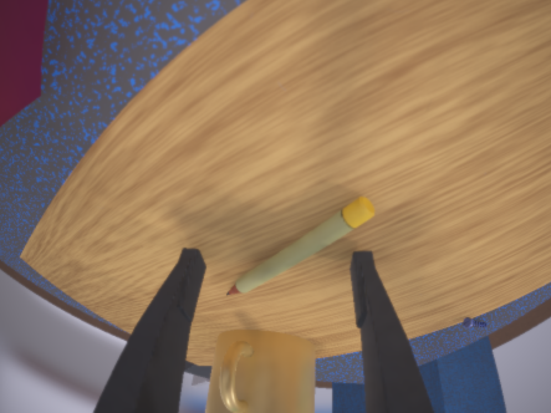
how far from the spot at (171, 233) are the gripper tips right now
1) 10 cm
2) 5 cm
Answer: 2)
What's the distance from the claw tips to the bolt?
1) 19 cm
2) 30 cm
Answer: 1)
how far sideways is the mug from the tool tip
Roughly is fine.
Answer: left by 2 cm
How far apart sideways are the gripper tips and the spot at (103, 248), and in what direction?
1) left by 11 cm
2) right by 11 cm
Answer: 1)
